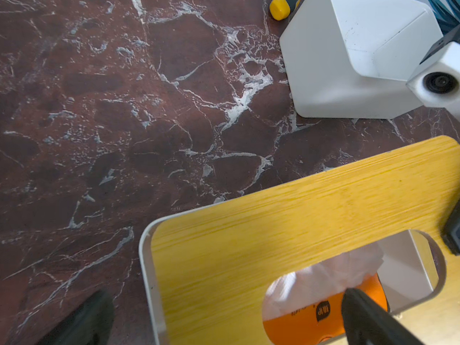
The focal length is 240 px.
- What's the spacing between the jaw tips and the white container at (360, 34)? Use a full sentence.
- The gap from the gripper tips to the white container at (360, 34) is around 422mm.
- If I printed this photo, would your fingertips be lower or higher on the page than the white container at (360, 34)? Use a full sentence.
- The fingertips are lower in the photo.
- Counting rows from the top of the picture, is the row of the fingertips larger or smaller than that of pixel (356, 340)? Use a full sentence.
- The row number is smaller for the fingertips.
